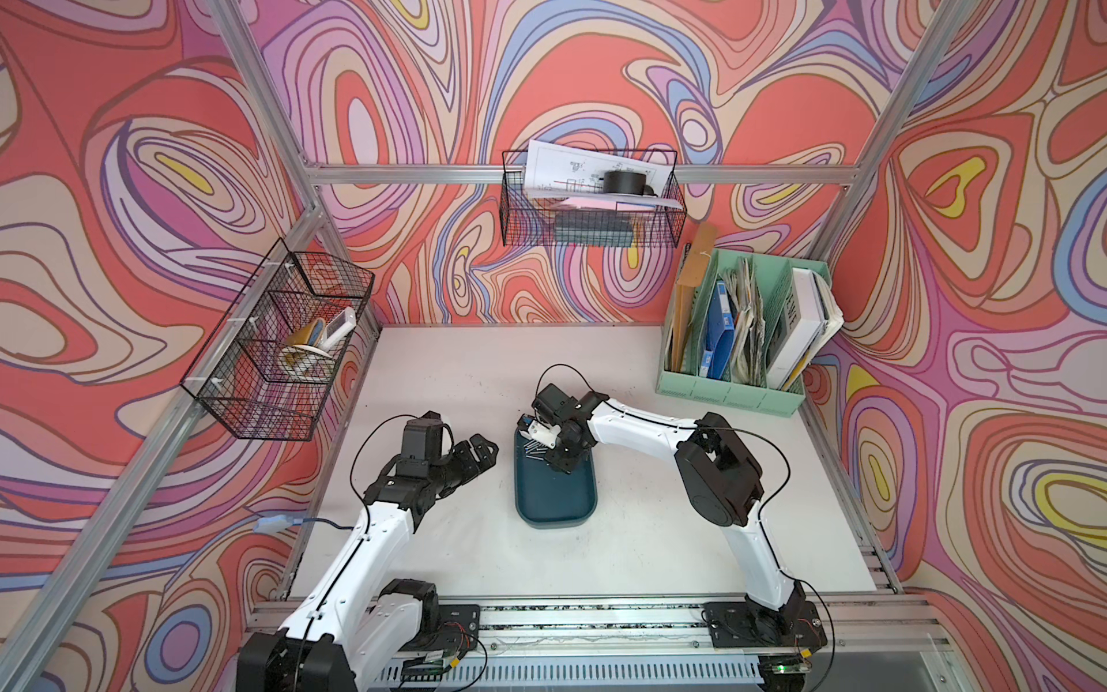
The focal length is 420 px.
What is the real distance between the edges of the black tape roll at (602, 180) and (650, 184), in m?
0.096
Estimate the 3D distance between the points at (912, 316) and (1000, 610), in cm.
48.6
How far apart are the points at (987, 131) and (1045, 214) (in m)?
0.179
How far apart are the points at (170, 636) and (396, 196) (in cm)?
87.2
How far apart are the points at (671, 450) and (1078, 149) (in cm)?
64.1
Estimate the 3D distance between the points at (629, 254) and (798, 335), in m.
0.445
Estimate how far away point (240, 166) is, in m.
0.750
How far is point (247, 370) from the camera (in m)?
0.717
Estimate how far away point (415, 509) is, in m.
0.582
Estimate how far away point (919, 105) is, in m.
0.784
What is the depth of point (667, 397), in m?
1.060
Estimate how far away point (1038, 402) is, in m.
0.586
